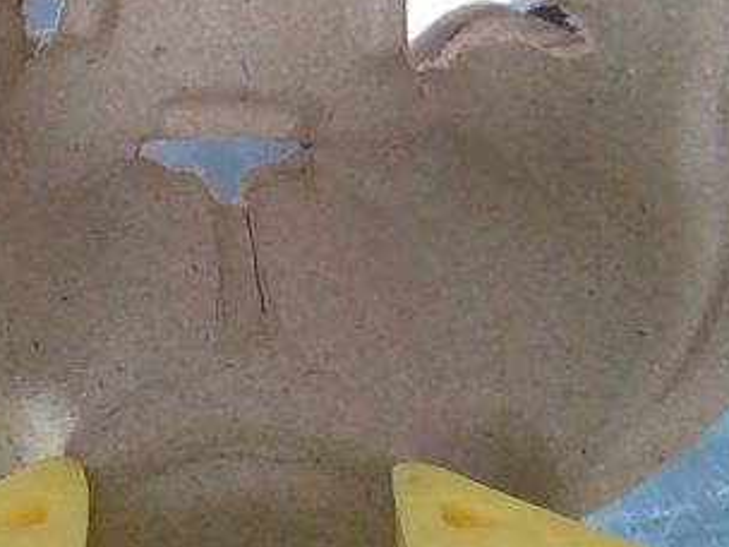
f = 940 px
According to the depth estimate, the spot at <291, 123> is 11.7 centimetres from the camera.
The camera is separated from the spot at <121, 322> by 9.8 centimetres.
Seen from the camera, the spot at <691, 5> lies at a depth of 8.6 centimetres.
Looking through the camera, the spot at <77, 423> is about 9.2 centimetres away.
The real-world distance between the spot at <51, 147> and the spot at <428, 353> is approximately 4.8 centimetres.
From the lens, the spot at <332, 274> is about 10.8 centimetres away.
